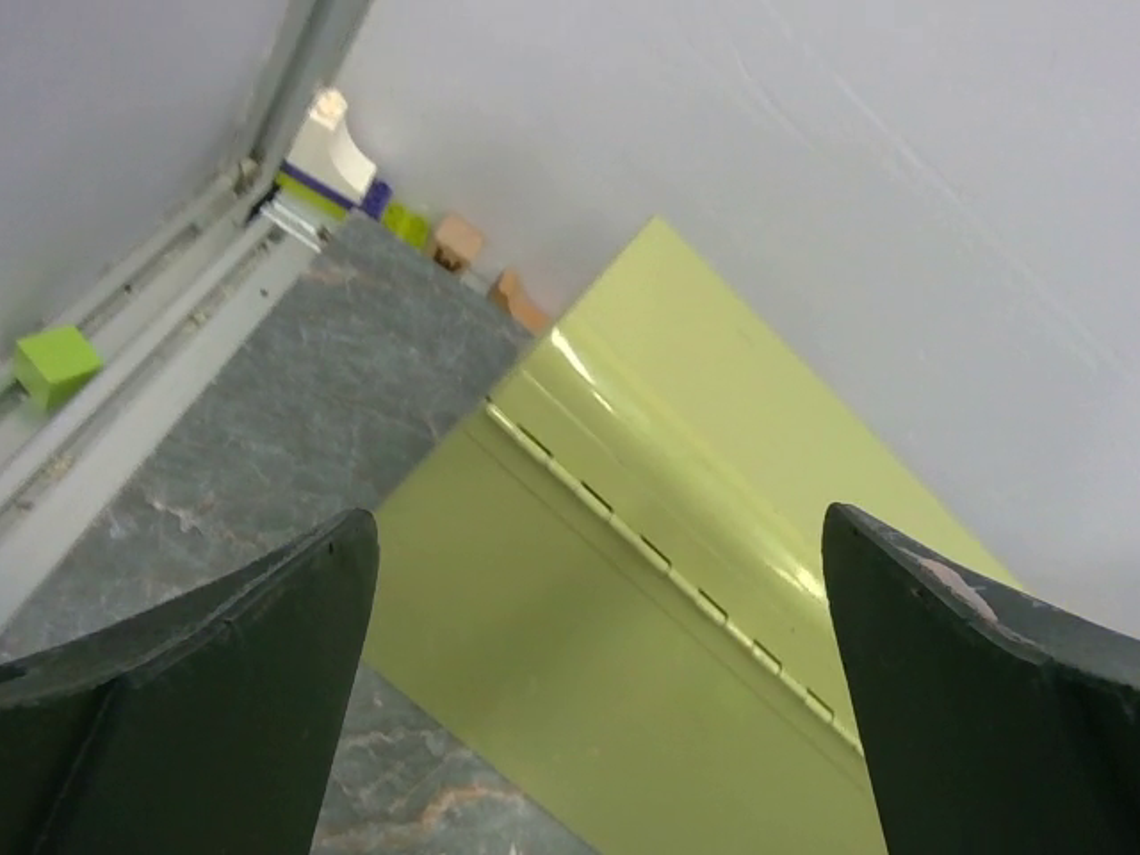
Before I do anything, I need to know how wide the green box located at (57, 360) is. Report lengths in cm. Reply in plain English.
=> Measured across, the green box located at (57, 360) comes to 3.3 cm.
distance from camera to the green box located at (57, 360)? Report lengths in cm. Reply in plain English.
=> The green box located at (57, 360) is at a depth of 34.7 cm.
